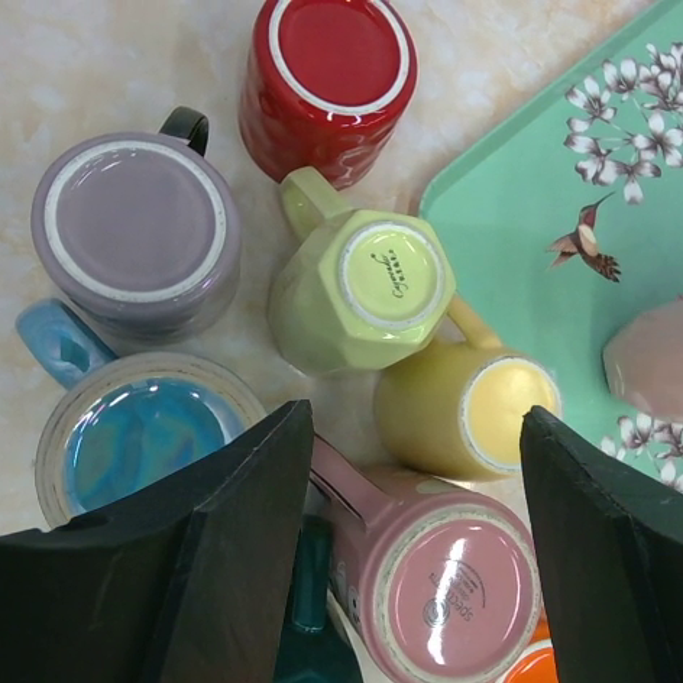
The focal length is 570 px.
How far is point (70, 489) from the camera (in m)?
0.20
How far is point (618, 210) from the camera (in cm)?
41.9
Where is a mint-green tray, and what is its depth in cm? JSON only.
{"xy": [673, 119], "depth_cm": 44.5}
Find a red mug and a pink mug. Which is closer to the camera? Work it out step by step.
Red mug: at (330, 83), depth ≈ 27.1 cm
Pink mug: at (436, 585), depth ≈ 23.6 cm
Compare the depths: 23.6 < 27.1
Answer: pink mug
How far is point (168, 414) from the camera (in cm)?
21.0
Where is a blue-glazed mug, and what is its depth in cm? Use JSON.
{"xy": [139, 416], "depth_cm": 20.7}
